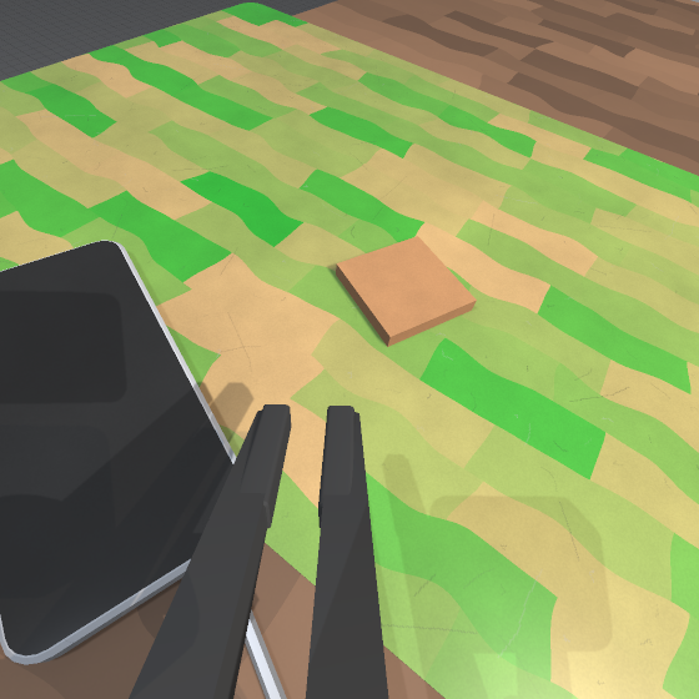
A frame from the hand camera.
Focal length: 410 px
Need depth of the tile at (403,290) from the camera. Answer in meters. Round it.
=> 0.20 m
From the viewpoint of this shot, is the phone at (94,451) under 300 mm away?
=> yes
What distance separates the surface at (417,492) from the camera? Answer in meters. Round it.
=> 0.15 m
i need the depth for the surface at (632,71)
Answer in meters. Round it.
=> 0.39 m
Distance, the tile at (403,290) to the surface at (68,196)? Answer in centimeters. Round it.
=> 19 cm
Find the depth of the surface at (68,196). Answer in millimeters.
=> 225 mm
